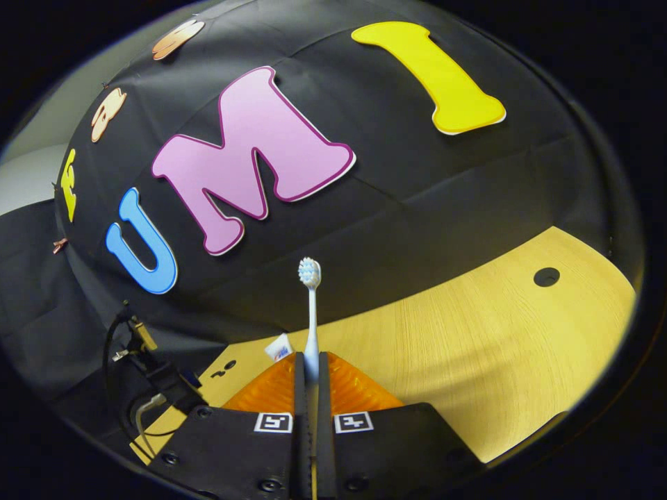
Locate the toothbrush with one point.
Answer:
(310,305)

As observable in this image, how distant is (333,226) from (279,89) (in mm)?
297

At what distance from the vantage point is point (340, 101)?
280 mm

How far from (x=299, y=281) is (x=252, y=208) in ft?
0.639

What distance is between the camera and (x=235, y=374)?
508 millimetres

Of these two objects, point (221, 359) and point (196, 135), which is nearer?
point (196, 135)

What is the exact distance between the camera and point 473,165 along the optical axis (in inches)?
11.70

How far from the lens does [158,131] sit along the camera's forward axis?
0.313 meters

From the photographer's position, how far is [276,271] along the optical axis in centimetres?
44.8

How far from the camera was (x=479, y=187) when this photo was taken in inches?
12.37

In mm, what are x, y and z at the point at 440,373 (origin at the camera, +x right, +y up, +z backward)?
(155, -190, -240)

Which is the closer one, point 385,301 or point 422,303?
point 422,303

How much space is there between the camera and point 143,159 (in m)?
0.340

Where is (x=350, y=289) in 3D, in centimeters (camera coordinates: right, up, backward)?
(3.7, -9.4, -46.4)

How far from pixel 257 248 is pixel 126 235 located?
0.437 meters

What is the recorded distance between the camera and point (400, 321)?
1.344 ft

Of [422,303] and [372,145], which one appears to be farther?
[422,303]

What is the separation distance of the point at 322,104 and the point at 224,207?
0.276 m
